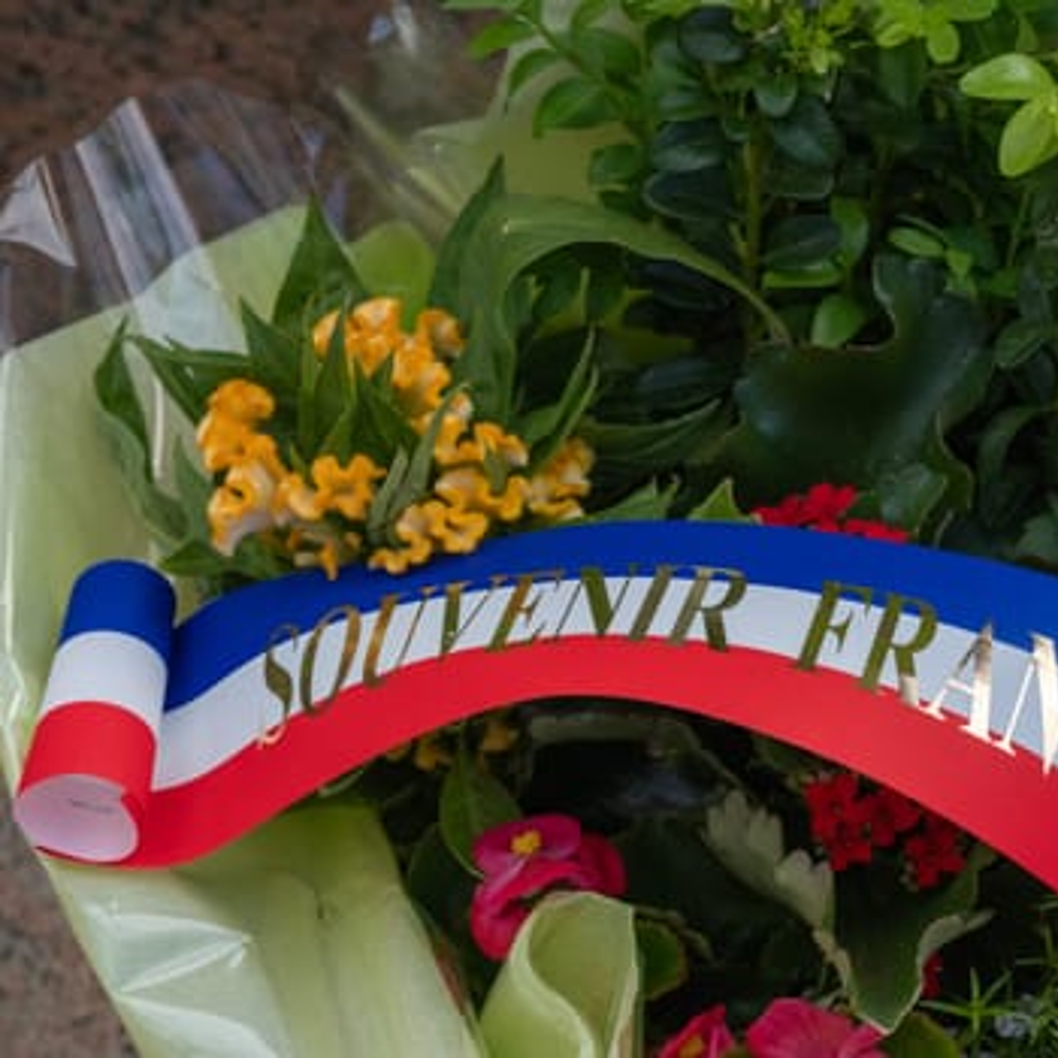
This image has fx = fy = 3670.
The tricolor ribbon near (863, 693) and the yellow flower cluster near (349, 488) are 0.19 meters apart.
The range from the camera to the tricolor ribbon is 1.16 meters.
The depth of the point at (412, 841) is 1.31 meters.
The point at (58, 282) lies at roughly 1.32 meters from the camera.
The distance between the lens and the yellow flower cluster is 1.22 meters.
